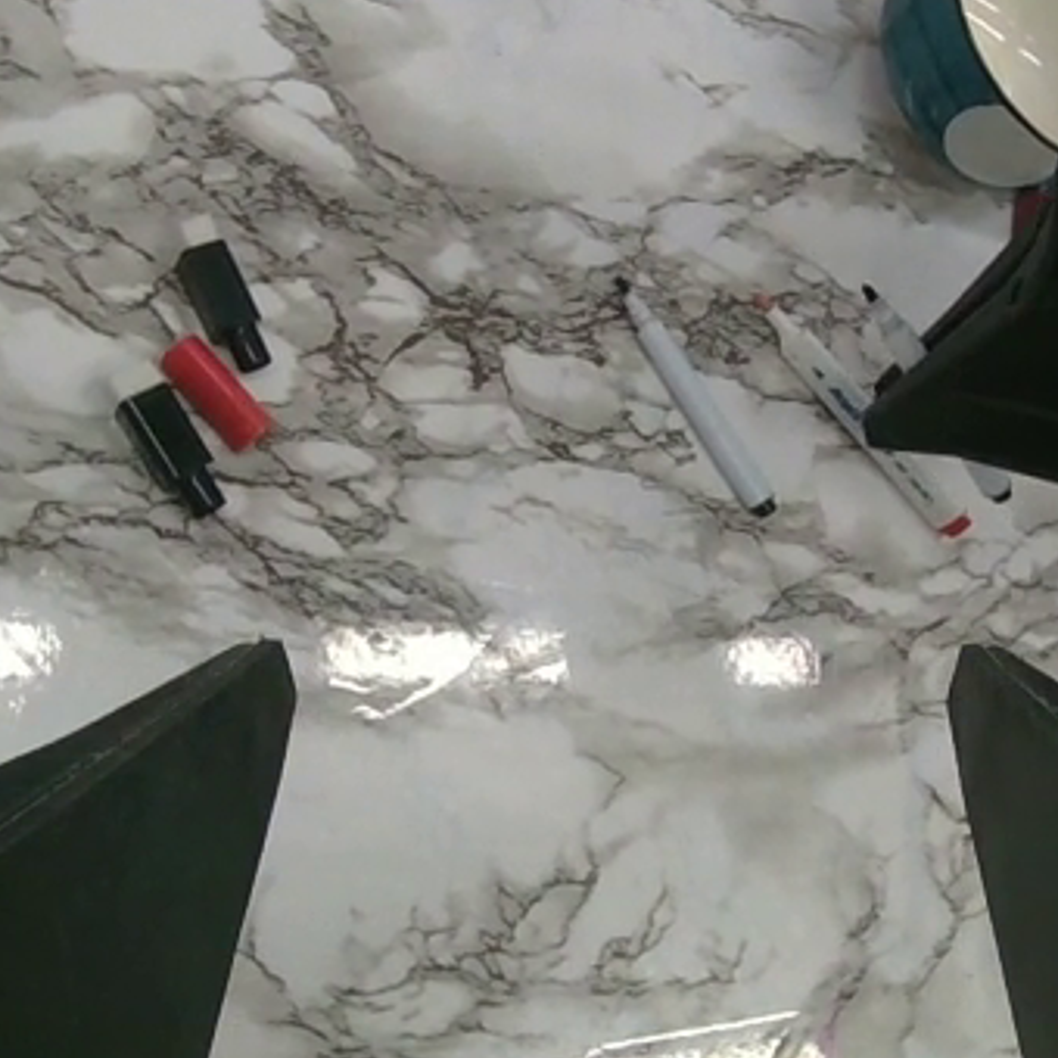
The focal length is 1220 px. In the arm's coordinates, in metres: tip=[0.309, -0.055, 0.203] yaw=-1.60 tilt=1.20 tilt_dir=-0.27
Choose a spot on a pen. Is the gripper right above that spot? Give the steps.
Pen: at (695, 399)
Going straight down, the gripper lands at: (264, 756)
Error right in the picture ≈ 0.122 m
Error up in the picture ≈ 0.114 m
Picture right, in the arm's axes = (cos(yaw), sin(yaw)) = (cos(-1.60), sin(-1.60)) = (-0.029, -1.000)
Picture up, in the arm's axes = (-sin(yaw), cos(yaw)) = (1.000, -0.029)
Move = error right * picture right + error up * picture up = 0.122 * (-0.029, -1.000) + 0.114 * (1.000, -0.029) = (0.110, -0.125) m
New position = tip + move = (0.309, -0.055) + (0.110, -0.125) = (0.419, -0.180) m
Distance to move = sqrt(0.110^2 + (-0.125)^2) = 0.167 m
Lined up (within 0.02 m)? 0.167 >= 0.02, so no
